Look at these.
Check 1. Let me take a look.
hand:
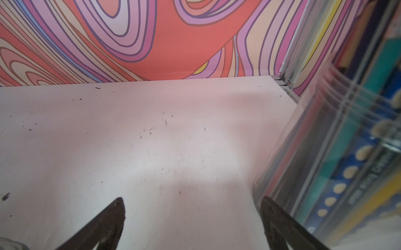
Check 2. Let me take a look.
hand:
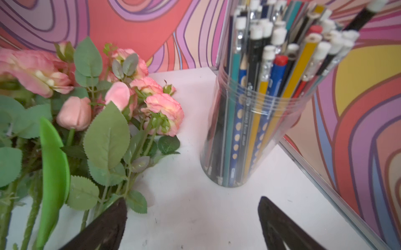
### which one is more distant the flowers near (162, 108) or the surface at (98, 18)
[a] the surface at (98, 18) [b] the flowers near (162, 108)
a

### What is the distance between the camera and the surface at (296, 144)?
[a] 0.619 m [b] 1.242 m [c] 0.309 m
c

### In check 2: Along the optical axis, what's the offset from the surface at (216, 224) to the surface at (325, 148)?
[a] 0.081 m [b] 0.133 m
a

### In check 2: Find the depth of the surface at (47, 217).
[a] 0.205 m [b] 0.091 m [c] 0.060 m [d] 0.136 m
d

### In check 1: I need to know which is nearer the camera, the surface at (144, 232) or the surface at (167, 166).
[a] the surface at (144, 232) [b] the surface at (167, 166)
a

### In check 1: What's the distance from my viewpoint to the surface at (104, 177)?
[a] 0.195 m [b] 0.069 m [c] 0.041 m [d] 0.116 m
a

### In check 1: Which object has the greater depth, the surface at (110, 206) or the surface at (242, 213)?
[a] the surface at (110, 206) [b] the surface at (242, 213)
b

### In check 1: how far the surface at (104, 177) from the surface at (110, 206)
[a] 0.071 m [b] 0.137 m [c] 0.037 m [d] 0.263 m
b

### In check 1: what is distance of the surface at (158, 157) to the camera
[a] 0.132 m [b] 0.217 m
b

